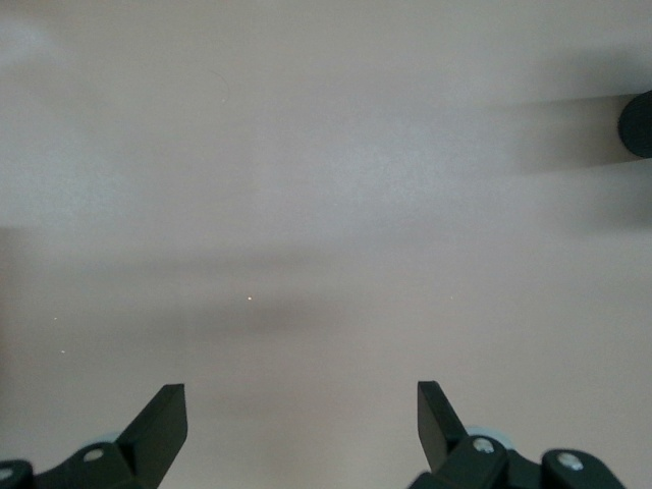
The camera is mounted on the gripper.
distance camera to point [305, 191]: 58.9 centimetres
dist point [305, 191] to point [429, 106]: 21.9 centimetres
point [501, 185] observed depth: 58.1 centimetres
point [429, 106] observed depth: 57.1 centimetres
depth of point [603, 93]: 56.3 centimetres
